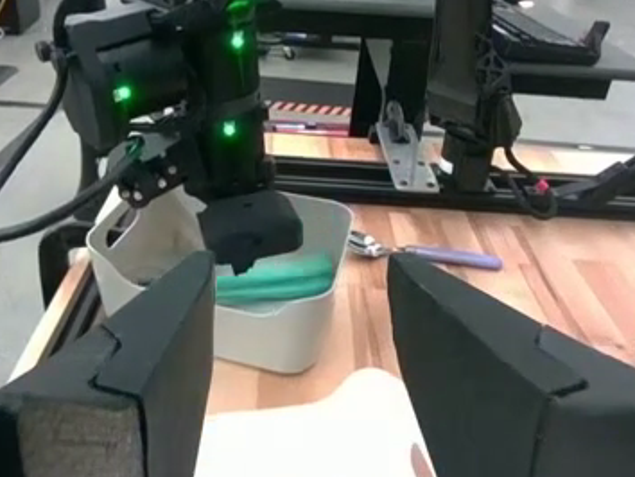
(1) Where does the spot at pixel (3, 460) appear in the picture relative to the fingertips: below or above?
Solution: below
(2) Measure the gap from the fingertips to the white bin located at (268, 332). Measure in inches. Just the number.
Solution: 12.6
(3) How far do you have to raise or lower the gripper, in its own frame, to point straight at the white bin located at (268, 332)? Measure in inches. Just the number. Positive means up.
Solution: -7.6
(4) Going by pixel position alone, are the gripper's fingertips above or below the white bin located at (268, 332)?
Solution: above
